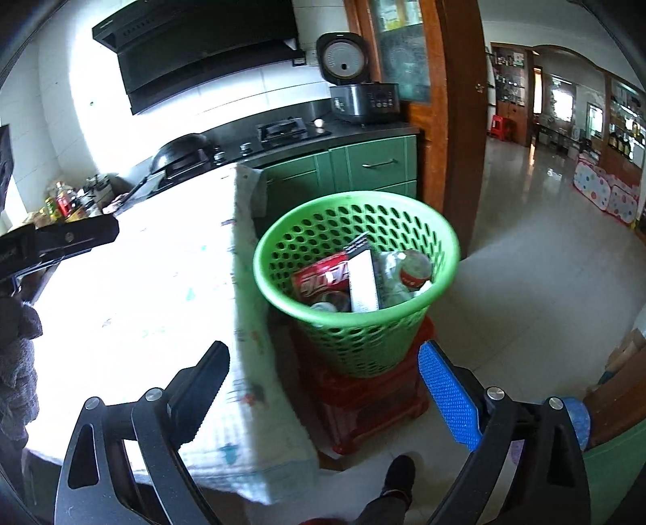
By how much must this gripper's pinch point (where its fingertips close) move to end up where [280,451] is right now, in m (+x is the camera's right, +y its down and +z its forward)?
(-0.034, 0.100, 0.027)

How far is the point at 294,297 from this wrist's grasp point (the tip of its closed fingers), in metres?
0.263

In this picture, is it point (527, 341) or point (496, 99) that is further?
point (496, 99)

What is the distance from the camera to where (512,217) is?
1.528 m

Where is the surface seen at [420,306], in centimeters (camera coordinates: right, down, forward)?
(9.6, 3.0, 22.7)

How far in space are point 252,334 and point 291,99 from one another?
1.291m

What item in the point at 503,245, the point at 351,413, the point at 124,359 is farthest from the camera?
the point at 503,245

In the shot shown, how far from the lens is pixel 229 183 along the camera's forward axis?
539 mm

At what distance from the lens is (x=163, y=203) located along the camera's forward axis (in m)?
0.565

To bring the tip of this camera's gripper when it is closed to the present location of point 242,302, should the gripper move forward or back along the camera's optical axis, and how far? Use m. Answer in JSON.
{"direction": "forward", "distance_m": 0.126}

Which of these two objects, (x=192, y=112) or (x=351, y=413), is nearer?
(x=351, y=413)

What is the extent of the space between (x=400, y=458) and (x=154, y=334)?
0.826 meters

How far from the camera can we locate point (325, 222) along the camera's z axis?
43.2 cm

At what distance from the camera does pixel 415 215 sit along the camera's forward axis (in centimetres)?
36.6

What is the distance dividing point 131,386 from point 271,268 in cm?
23.7

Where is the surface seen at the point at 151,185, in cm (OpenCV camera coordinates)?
(-77.4, -40.9, 87.9)

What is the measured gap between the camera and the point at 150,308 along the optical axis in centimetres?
26.1

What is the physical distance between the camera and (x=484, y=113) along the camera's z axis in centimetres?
72.2

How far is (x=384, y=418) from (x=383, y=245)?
0.512 m

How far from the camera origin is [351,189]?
935 mm

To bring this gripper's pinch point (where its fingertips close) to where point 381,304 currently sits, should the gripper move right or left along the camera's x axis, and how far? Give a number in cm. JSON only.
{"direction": "right", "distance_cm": 6.9}

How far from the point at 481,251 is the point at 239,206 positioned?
1.444 meters

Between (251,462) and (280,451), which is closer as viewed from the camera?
(251,462)

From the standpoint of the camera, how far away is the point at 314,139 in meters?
0.807

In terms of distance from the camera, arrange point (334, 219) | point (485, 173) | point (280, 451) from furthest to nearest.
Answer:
point (485, 173)
point (334, 219)
point (280, 451)

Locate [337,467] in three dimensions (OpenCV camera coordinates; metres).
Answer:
(0.050, 0.613, 0.622)

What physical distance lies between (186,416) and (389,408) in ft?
2.315
